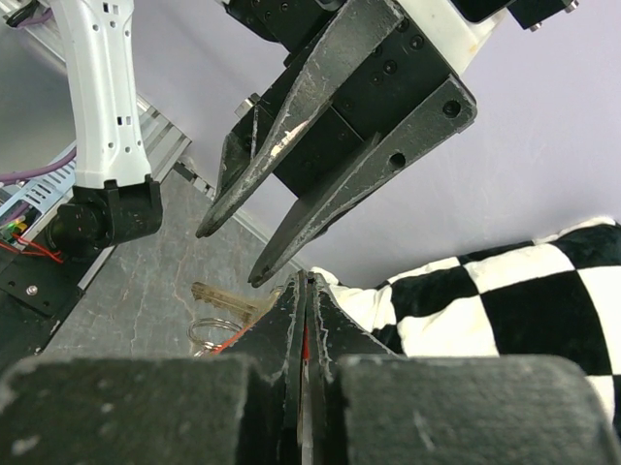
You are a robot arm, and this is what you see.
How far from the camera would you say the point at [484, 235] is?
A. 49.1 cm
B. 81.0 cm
B.
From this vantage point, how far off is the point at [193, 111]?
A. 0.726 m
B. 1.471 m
A.
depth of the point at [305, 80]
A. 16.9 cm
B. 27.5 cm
A.
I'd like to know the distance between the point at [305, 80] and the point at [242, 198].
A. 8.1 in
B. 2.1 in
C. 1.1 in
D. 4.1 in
B.
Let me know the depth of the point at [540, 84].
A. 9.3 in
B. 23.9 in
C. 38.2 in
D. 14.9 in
B.
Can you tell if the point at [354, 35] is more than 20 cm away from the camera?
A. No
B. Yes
A.
